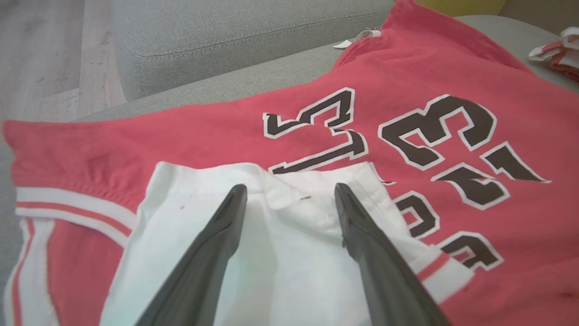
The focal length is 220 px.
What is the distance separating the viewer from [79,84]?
2.580ft

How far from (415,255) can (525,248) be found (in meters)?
0.066

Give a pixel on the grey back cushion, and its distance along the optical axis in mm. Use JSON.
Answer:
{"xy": [226, 35], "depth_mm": 331}

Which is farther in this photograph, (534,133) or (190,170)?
(534,133)

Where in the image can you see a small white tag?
[362,35]

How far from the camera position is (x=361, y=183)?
113mm

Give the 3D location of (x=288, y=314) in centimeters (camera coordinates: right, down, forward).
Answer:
(0.0, 5.9, 9.1)

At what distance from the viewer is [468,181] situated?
0.116 metres

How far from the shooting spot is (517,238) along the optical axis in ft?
0.334

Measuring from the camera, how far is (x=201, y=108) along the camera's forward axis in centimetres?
13.8

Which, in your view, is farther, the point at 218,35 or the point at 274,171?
the point at 218,35

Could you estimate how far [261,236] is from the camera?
10.4 cm

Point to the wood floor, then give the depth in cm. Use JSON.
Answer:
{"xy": [45, 55], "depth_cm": 90.4}

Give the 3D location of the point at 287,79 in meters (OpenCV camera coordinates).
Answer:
(-0.001, -0.086, 0.205)

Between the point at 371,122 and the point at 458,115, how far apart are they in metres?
0.061

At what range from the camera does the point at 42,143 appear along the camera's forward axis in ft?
0.387

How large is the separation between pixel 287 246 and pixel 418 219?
67 millimetres

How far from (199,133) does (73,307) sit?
0.322ft

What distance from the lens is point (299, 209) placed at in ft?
0.343

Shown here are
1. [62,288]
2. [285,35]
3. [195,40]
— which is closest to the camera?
[62,288]
